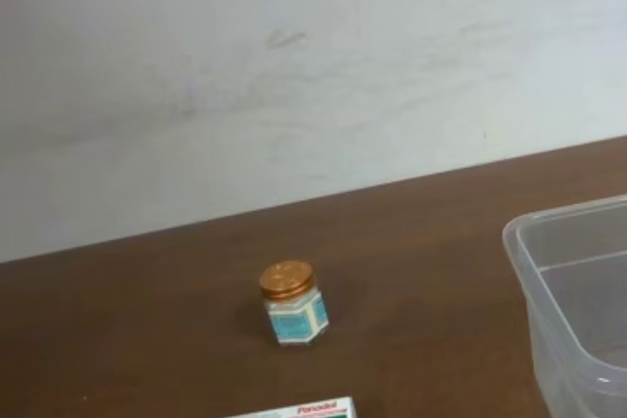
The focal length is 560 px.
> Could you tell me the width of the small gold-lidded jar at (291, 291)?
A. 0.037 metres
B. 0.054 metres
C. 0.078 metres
A.
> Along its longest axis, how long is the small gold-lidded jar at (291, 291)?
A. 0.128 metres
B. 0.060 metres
B.
